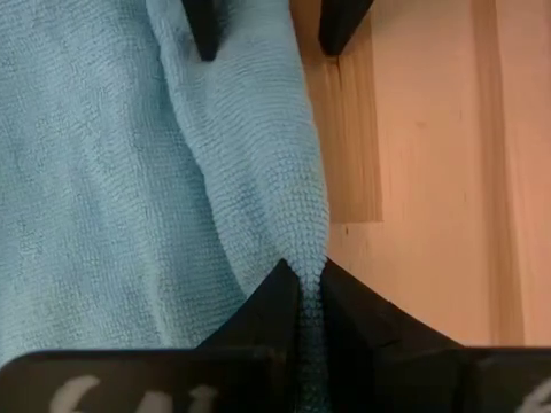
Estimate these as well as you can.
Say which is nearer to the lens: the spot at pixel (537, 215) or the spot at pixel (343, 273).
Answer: The spot at pixel (343, 273) sits closer.
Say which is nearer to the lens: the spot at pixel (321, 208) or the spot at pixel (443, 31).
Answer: The spot at pixel (321, 208) sits closer.
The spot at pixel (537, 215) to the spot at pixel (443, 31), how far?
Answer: ~7.8 cm
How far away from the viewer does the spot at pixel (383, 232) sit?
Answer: Maybe 14.0 cm.
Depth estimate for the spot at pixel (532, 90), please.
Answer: 14.1 cm, roughly.
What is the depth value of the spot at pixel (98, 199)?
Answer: I'd estimate 14.3 cm.
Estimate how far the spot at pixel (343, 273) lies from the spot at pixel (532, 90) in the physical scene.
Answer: ~11.1 cm
